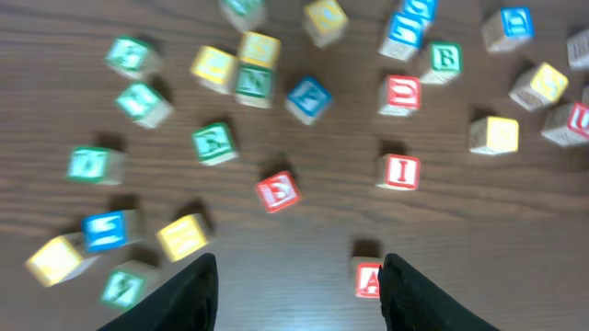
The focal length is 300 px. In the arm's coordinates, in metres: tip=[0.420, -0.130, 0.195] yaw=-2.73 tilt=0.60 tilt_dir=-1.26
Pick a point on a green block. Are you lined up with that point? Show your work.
Green block: at (212, 138)
Going straight down, the gripper lands at: (280, 229)
Error right in the image ≈ -0.064 m
Error up in the image ≈ 0.081 m
Image right, in the arm's axes = (cos(yaw), sin(yaw)) = (cos(-2.73), sin(-2.73)) = (-0.916, -0.400)
Image up, in the arm's axes = (-sin(yaw), cos(yaw)) = (0.400, -0.916)
Move = error right * image right + error up * image up = -0.064 * (-0.916, -0.400) + 0.081 * (0.400, -0.916) = (0.091, -0.049) m
Target = tip + move = (0.420, -0.130) + (0.091, -0.049) = (0.511, -0.179) m
Length of the move = sqrt(0.091^2 + (-0.049)^2) = 0.103 m
Lined up (within 0.02 m)? 0.103 >= 0.02, so no
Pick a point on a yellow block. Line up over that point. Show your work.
Yellow block: at (182, 239)
Going straight down, the gripper lands at: (280, 229)
Error right in the image ≈ -0.085 m
Error up in the image ≈ -0.008 m
Image right, in the arm's axes = (cos(yaw), sin(yaw)) = (cos(-2.73), sin(-2.73)) = (-0.916, -0.400)
Image up, in the arm's axes = (-sin(yaw), cos(yaw)) = (0.400, -0.916)
Move = error right * image right + error up * image up = -0.085 * (-0.916, -0.400) + (-0.008) * (0.400, -0.916) = (0.075, 0.041) m
Target = tip + move = (0.420, -0.130) + (0.075, 0.041) = (0.495, -0.089) m
Length of the move = sqrt(0.075^2 + 0.041^2) = 0.085 m
Already lined up (within 0.02 m)? 0.085 >= 0.02, so no
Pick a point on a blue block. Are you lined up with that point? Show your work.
Blue block: at (103, 226)
Going straight down, the gripper lands at: (280, 229)
Error right in the image ≈ -0.153 m
Error up in the image ≈ 0.002 m
Image right, in the arm's axes = (cos(yaw), sin(yaw)) = (cos(-2.73), sin(-2.73)) = (-0.916, -0.400)
Image up, in the arm's axes = (-sin(yaw), cos(yaw)) = (0.400, -0.916)
Move = error right * image right + error up * image up = -0.153 * (-0.916, -0.400) + 0.002 * (0.400, -0.916) = (0.141, 0.059) m
Target = tip + move = (0.420, -0.130) + (0.141, 0.059) = (0.561, -0.071) m
Length of the move = sqrt(0.141^2 + 0.059^2) = 0.153 m
Lined up (within 0.02 m)? 0.153 >= 0.02, so no
